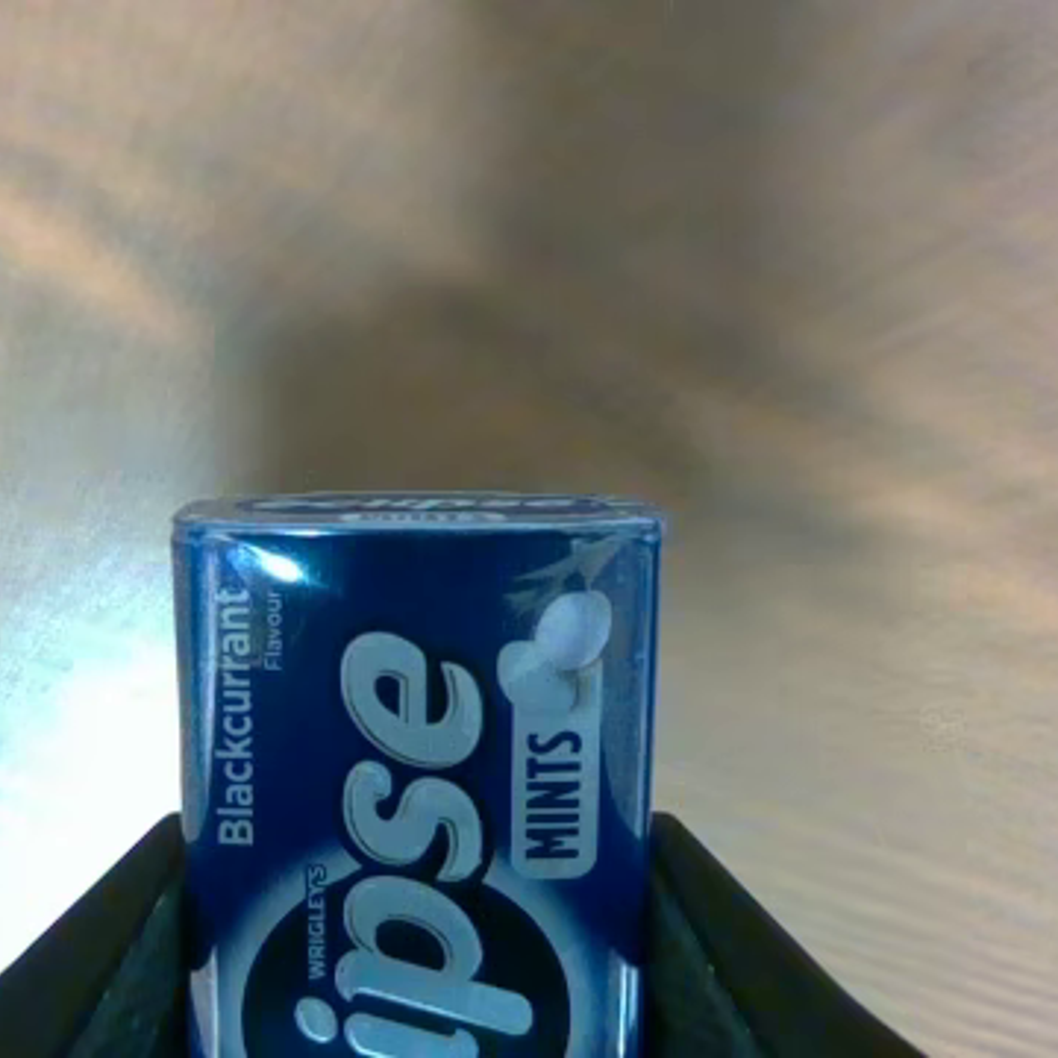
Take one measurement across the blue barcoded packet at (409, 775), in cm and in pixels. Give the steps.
Physical size ≈ 3.7 cm
Edge pixels: (183, 775), (648, 775)
Size in pixels = 648 − 183 = 465 px
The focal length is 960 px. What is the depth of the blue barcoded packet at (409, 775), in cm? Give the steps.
Distance = focal length × physical size ÷ size in pixels = 960 × 3.7 ÷ 465 = 7.6 cm
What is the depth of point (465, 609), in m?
0.072
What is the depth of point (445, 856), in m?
0.074
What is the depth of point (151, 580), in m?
0.143
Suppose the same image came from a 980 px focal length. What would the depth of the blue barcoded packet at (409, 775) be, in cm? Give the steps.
Distance = focal length × physical size ÷ size in pixels = 980 × 3.7 ÷ 465 = 7.8 cm
